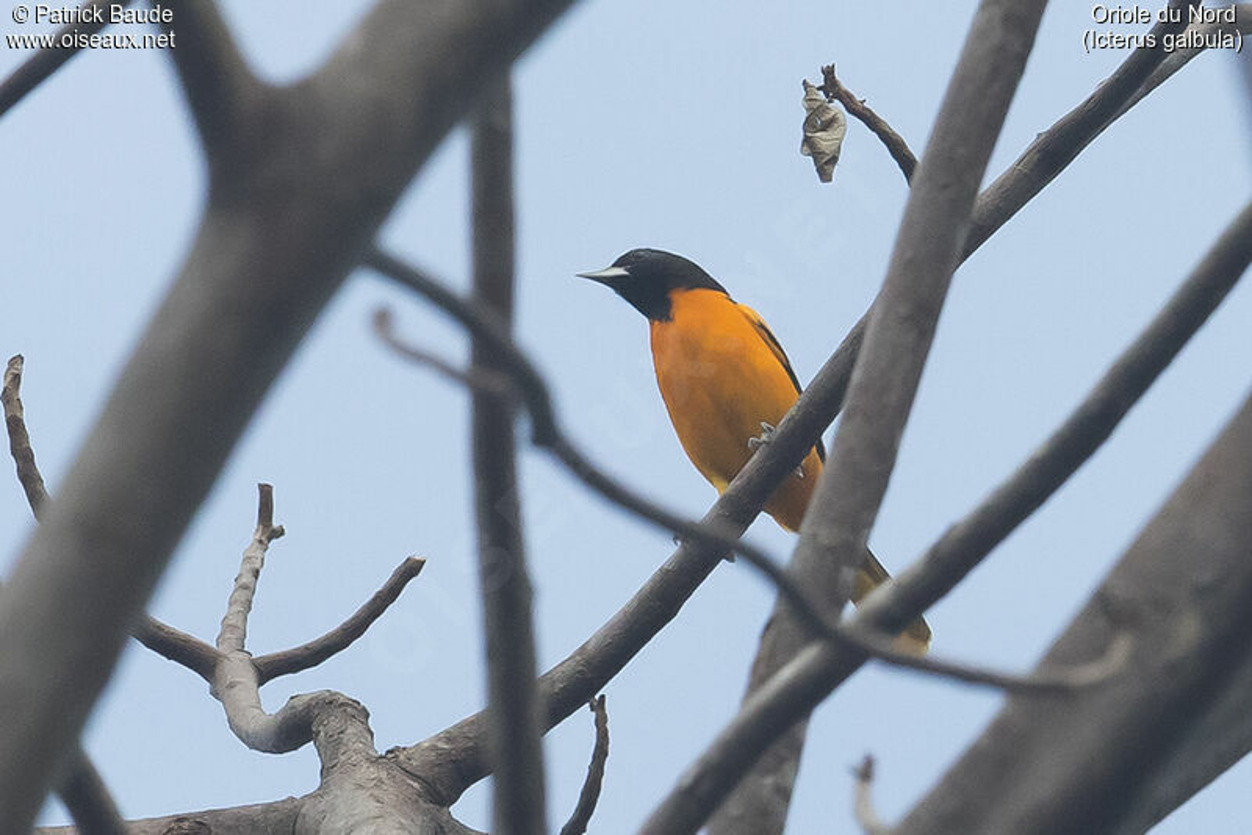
If I'm looking through this camera, how far away is the thin twig @ (695,529)? Give it in cm. Round it.
It's about 69 cm away.
